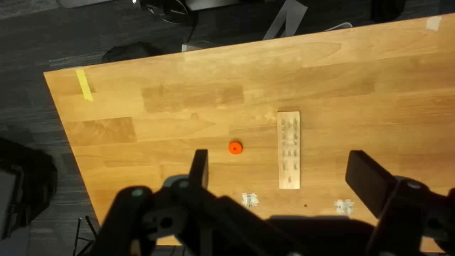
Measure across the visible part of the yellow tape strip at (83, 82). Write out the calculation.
True span ~ 8.8 cm
Opposite edges: (79, 69), (89, 100)
Apparent span = sqrt((89 - 79)**2 + (100 - 69)**2) = 33 px
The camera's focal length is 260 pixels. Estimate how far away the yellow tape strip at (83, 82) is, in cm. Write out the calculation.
Depth = focal length * true span / apparent span = 260 * 8.8 / 33 = 69.3 cm
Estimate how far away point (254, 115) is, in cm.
65.7
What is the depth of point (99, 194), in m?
0.856
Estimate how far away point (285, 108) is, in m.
0.635
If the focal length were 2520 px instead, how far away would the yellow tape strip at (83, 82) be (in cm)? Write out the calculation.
Depth = focal length * true span / apparent span = 2520 * 8.8 / 33 = 672.0 cm
